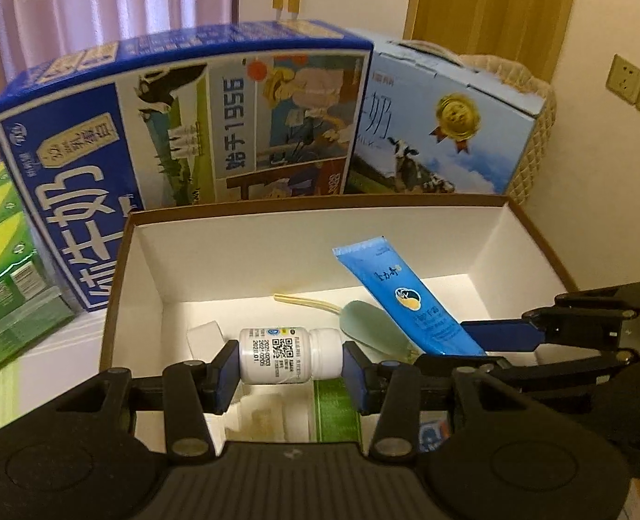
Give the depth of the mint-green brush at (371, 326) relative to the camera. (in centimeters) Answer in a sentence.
In camera coordinates, the mint-green brush at (371, 326) has a depth of 29.9 centimeters.

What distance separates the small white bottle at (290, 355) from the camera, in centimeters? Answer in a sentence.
The small white bottle at (290, 355) is at a depth of 14.3 centimeters.

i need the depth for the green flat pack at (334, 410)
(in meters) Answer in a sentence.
The range from the camera to the green flat pack at (334, 410) is 0.211 meters.

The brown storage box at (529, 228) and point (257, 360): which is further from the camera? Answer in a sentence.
Of the pair the brown storage box at (529, 228) and point (257, 360), the one farther out is the brown storage box at (529, 228).

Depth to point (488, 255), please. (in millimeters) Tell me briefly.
Point (488, 255) lies at roughly 345 millimeters from the camera.

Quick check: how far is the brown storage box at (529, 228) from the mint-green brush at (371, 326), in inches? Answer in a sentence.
A string stretched from the brown storage box at (529, 228) to the mint-green brush at (371, 326) would measure 6.9 inches.

